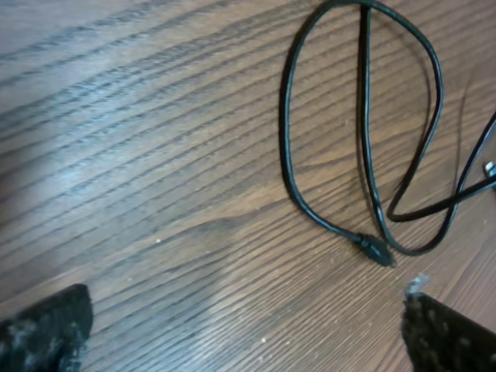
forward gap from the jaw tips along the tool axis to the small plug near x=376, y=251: 11.9 cm
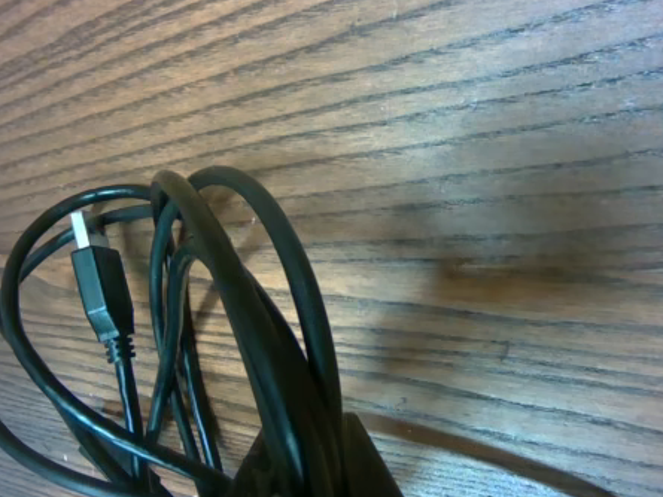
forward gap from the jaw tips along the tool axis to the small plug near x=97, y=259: 6.2 cm
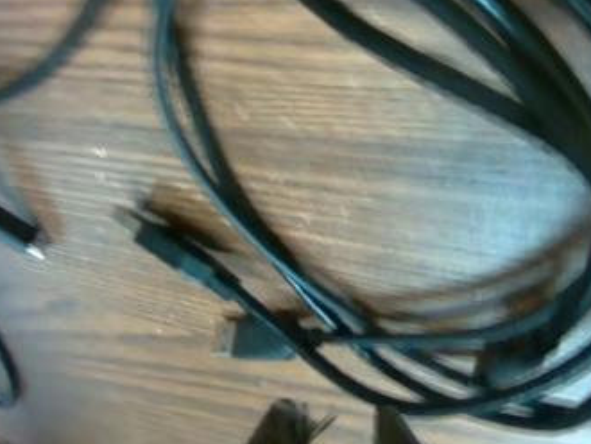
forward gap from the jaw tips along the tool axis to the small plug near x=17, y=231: 13.4 cm
